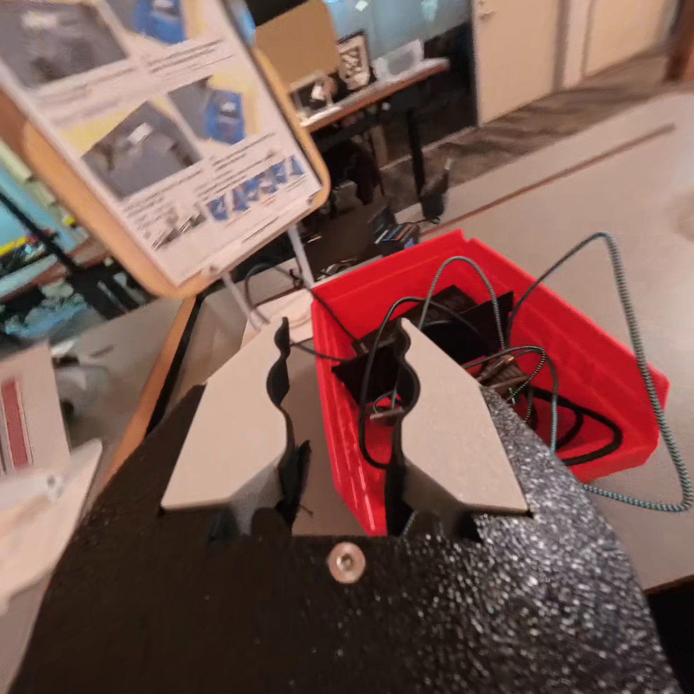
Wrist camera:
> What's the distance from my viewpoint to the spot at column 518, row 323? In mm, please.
Around 317 millimetres
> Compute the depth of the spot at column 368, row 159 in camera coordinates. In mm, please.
Around 2096 millimetres
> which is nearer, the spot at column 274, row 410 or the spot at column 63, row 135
The spot at column 274, row 410
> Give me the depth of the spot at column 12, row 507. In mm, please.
Around 348 millimetres
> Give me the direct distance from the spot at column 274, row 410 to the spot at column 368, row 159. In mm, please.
Around 2397 millimetres
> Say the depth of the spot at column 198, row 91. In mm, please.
Around 403 millimetres
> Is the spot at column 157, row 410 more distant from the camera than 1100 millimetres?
No
